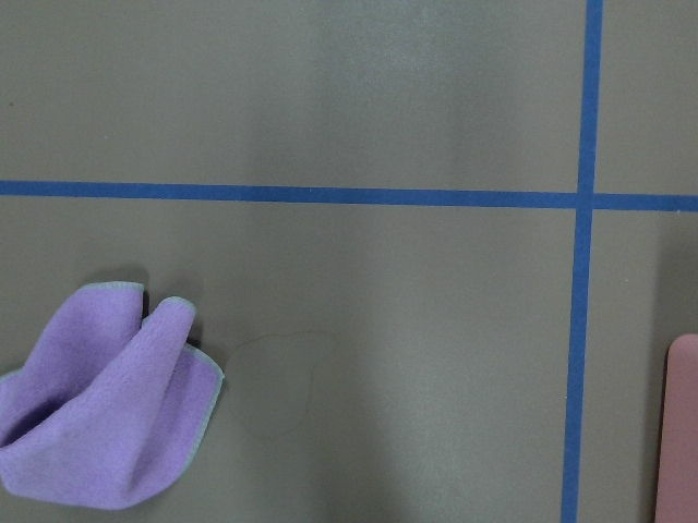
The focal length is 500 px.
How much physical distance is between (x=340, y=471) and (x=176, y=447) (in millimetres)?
110

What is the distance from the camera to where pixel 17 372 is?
0.339 meters

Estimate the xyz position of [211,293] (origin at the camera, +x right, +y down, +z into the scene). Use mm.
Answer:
(-92, 22, 335)

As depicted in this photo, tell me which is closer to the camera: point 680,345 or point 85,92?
point 680,345

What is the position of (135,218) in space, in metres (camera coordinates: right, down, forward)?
(-0.143, -0.028, 0.337)

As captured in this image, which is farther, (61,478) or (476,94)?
(476,94)

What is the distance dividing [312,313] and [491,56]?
0.198 meters

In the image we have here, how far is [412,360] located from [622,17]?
0.248 m

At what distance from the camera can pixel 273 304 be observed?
33.2 cm

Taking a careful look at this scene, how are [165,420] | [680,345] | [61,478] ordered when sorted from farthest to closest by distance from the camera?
[165,420] → [680,345] → [61,478]

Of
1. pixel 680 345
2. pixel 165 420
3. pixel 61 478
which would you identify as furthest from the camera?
pixel 165 420

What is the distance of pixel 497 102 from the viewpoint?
0.315 meters

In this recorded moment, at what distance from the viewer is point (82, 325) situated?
0.309m

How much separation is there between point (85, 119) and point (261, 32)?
0.131 m

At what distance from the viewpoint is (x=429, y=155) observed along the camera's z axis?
320mm

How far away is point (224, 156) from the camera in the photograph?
0.330m

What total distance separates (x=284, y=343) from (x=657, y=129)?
0.269m

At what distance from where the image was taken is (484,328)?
1.053ft

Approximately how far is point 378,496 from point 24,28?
393mm

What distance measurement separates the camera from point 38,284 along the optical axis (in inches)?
13.54

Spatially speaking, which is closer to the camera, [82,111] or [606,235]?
[606,235]

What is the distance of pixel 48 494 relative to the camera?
0.274m

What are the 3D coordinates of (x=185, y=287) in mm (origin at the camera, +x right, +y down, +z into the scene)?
(-109, 18, 336)
